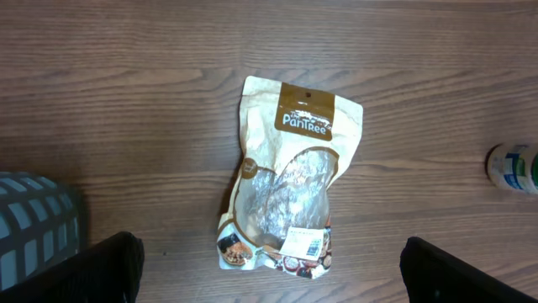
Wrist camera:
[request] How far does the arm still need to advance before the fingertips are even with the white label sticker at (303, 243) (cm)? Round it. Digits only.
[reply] 16
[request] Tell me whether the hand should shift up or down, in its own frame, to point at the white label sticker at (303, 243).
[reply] down
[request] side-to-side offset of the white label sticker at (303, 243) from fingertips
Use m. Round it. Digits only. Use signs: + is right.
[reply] 0.04
